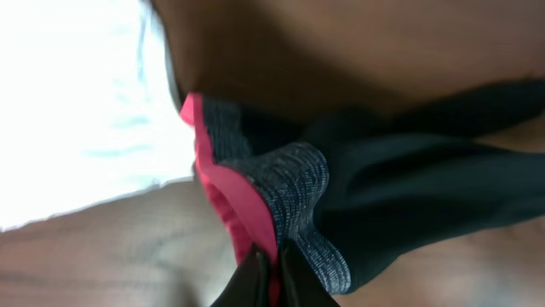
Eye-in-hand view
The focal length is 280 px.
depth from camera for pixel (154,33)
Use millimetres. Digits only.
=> 316
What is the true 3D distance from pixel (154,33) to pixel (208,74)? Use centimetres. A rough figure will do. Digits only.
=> 8
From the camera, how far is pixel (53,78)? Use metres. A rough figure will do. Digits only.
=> 0.25
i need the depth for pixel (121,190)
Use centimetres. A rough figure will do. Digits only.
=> 29
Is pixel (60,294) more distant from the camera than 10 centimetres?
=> yep
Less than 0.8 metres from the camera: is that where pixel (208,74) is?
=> yep
